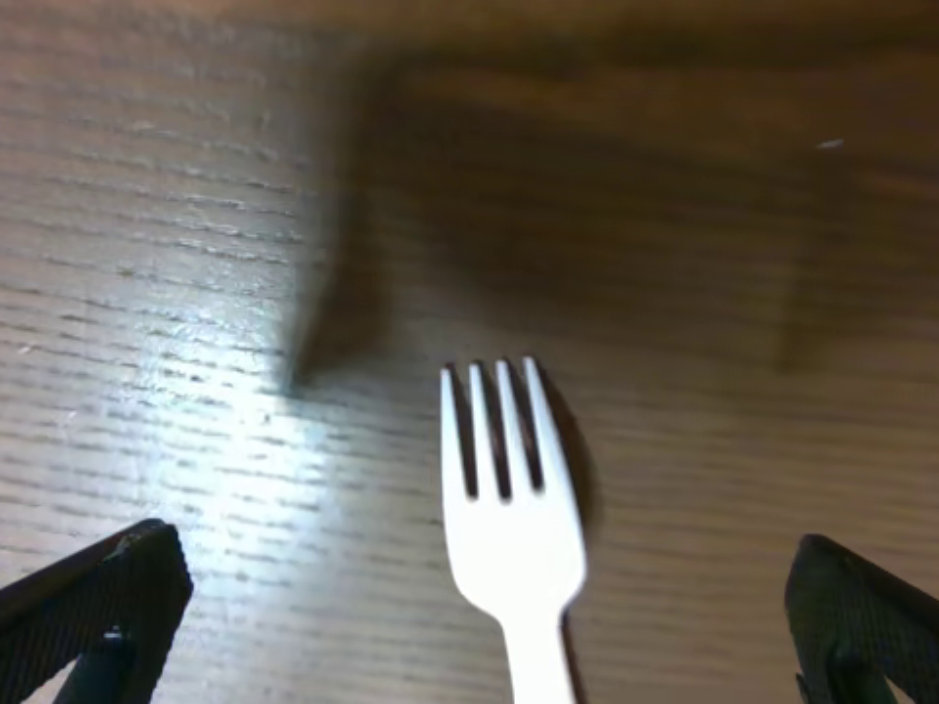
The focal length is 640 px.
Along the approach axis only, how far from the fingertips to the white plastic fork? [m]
Approx. 0.024 m.

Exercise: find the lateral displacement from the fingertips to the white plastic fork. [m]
0.007 m right, approximately.

